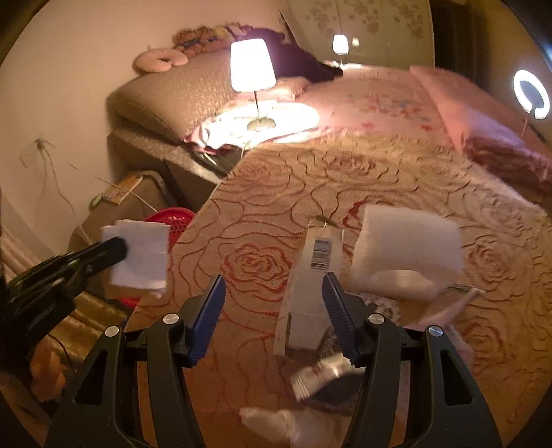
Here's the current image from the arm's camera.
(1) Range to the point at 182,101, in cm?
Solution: 81.8
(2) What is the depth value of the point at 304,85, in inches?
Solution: 41.1
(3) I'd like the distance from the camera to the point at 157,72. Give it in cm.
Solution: 79.4
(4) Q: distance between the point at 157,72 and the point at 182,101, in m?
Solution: 0.311
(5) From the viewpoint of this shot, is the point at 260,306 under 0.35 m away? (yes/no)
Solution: Yes
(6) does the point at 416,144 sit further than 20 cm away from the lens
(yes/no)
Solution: Yes
